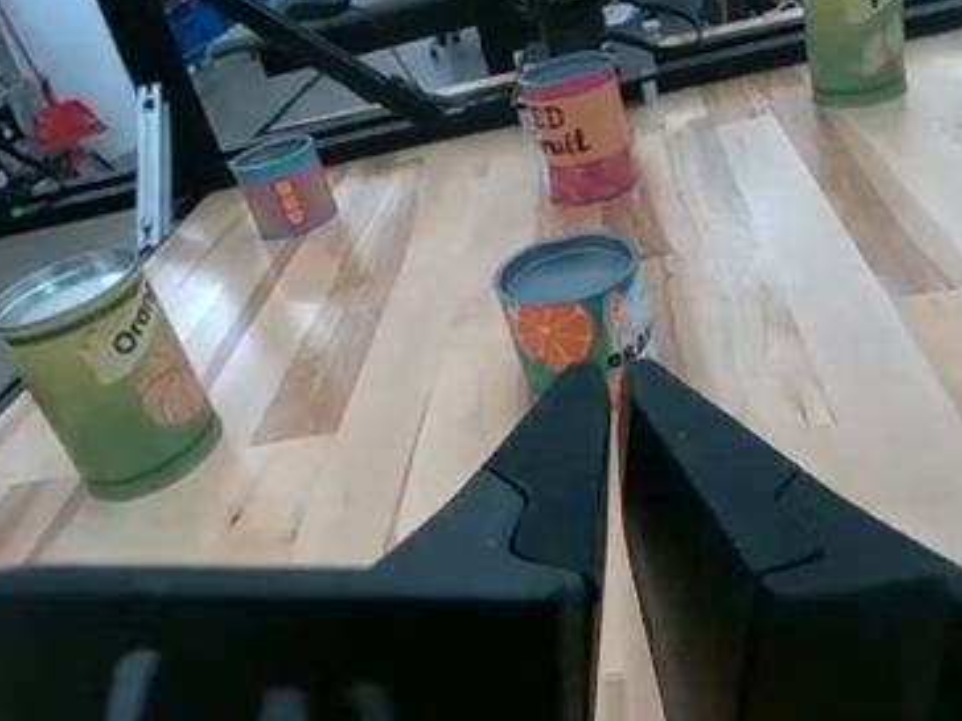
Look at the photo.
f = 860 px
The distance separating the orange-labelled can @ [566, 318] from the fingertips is 23.6 cm.
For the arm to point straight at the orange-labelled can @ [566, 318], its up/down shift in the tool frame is 8.9 cm down.
